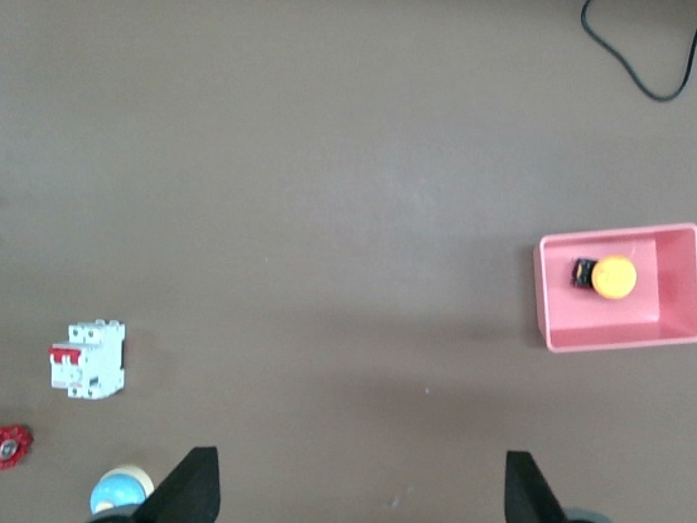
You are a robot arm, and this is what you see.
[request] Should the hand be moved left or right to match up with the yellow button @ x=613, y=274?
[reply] Right
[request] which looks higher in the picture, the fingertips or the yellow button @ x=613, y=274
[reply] The yellow button @ x=613, y=274
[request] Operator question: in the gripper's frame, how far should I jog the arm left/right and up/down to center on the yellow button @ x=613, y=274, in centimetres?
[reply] Right 20.5 centimetres, then up 3.8 centimetres
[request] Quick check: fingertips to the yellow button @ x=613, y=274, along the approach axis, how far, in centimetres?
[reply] 27.6 centimetres
